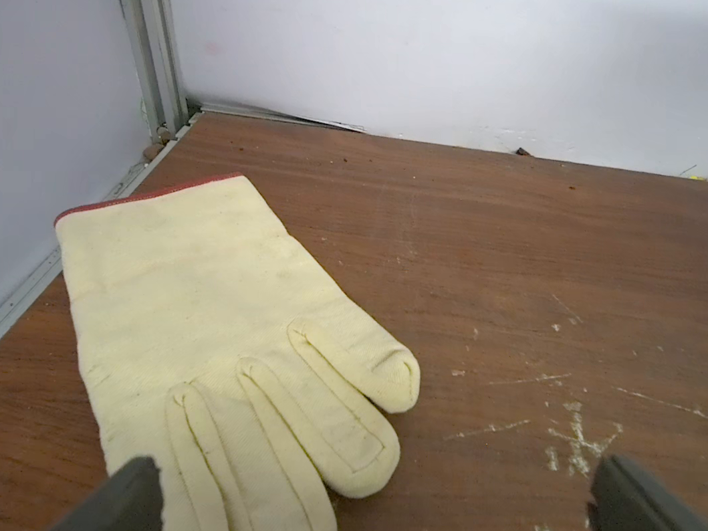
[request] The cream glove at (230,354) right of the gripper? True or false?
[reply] false
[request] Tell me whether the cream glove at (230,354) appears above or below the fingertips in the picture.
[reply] The cream glove at (230,354) appears above the fingertips in the picture.
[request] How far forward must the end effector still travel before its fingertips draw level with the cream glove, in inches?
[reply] Projected onto the approach axis, the distance from the fingertips to the cream glove comes to 4.4 in.
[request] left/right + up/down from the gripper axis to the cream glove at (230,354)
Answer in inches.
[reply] To line the gripper up with the cream glove at (230,354) in its own frame, it should move 2.8 in left and 2.7 in down.
